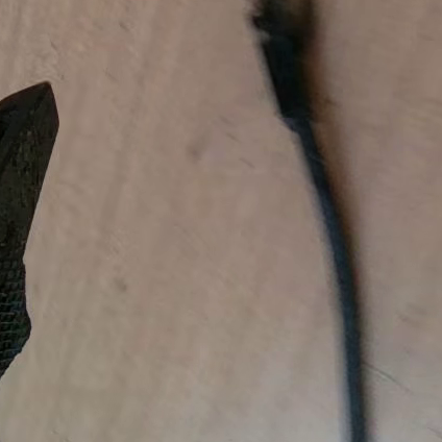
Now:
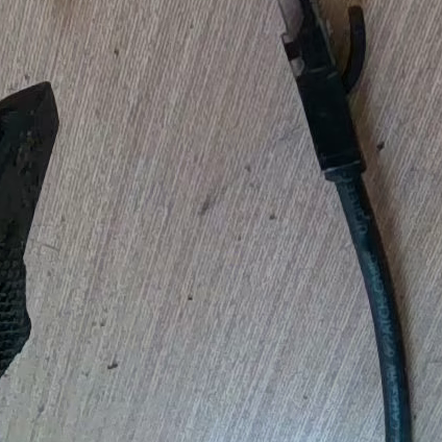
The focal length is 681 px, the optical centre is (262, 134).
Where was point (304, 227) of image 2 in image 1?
[273, 171]
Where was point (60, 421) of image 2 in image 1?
[81, 334]
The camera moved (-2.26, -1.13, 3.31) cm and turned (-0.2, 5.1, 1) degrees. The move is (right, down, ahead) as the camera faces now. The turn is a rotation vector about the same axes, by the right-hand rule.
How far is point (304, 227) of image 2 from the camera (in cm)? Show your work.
Match in image 1: (273, 171)
Lens distortion: small
With the camera's turn undone = (273, 171) rotated by (0.2, -5.1, -1) degrees = (213, 169)
Disparity in x = 213 - 304 = -91 px
Pixels from centre = 213 - 262 = -49 px
Depth = (focal length × move right - pixels from centre × move ahead) / disparity = (681 × (-2.26) - (-49) × 3.31) / (-91) = (-1539.06 - (-162.19)) / (-91) = -1376.87 / (-91) = 15.1 cm
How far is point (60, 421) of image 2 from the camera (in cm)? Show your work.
Match in image 1: (81, 334)
Lens distortion: small
With the camera's turn undone = (81, 334) rotated by (0.2, -5.1, -1) degrees = (18, 341)
Disparity in y = 341 - 421 = -80 px
Pixels from centre = 341 - 134 = 207 px
Depth = (focal length × move down - pixels from centre × move ahead) / disparity = (681 × (-1.13) - 207 × 3.31) / (-80) = (-769.53 - 685.17) / (-80) = -1454.7 / (-80) = 18.2 cm
